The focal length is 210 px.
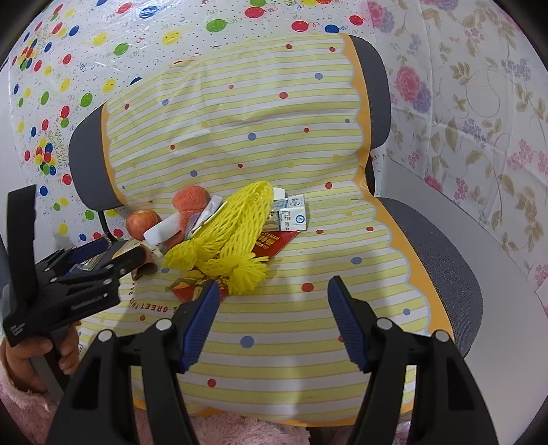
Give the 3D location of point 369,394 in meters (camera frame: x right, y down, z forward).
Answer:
(0.028, 0.049, 0.041)

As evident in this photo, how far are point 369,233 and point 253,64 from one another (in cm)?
36.6

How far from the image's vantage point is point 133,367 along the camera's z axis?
0.177 metres

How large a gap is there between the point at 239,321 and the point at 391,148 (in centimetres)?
69.7

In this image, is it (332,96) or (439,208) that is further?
(439,208)

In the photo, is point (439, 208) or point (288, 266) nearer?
point (288, 266)

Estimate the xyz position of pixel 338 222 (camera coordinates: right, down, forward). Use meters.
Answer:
(0.110, -0.001, 0.352)

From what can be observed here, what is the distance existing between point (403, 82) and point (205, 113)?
0.547 m

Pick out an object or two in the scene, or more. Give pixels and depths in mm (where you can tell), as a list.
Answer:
- yellow striped cover (239, 129): 360 mm
- yellow foam net (236, 233)
- small milk carton (291, 217): 333 mm
- apple (142, 222): 413 mm
- red packet (274, 245): 323 mm
- pink fluffy rug (232, 431)

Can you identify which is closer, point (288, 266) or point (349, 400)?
point (349, 400)

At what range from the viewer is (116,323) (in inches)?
9.05

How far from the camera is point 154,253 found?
359 mm

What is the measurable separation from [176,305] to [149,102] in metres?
0.382

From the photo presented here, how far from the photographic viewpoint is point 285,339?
19.9 cm

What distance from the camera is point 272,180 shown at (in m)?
0.424

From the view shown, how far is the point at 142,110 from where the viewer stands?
1.086 feet

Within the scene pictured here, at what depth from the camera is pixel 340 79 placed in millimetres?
315

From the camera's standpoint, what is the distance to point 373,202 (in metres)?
0.376
